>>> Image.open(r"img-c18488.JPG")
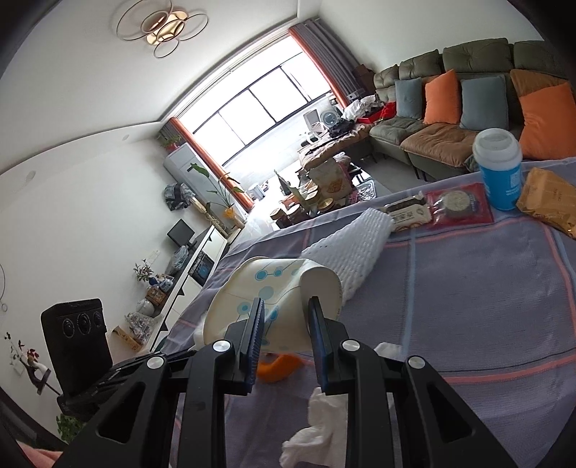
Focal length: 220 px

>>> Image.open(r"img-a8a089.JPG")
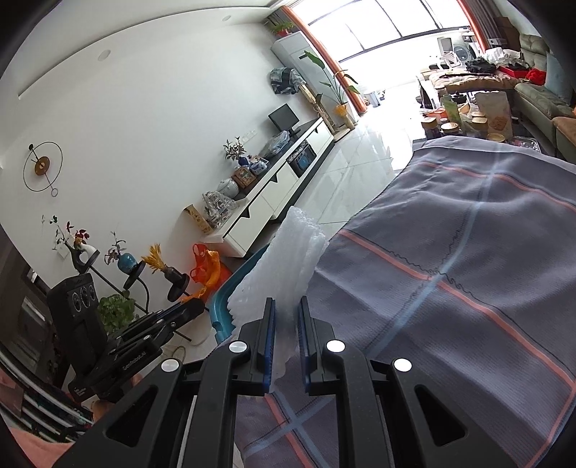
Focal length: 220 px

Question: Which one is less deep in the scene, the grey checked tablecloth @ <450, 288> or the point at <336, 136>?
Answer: grey checked tablecloth @ <450, 288>

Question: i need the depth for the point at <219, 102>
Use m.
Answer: 1.89

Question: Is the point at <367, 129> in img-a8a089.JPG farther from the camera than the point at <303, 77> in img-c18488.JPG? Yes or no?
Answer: no

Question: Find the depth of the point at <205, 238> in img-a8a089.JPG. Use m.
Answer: 1.71

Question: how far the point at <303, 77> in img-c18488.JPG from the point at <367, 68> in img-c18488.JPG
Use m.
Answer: 1.75

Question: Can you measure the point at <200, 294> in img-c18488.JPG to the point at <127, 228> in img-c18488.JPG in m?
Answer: 2.36

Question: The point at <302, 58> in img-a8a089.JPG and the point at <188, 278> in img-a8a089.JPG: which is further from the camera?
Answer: point at <302, 58> in img-a8a089.JPG

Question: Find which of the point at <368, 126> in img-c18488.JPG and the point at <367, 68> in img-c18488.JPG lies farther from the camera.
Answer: point at <367, 68> in img-c18488.JPG

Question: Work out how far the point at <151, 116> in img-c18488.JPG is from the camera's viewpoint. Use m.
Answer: 2.52

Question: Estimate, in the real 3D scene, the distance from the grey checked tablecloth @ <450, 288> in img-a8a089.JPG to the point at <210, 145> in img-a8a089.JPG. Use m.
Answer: 2.16

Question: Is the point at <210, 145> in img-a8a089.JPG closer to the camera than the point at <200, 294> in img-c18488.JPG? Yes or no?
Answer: no

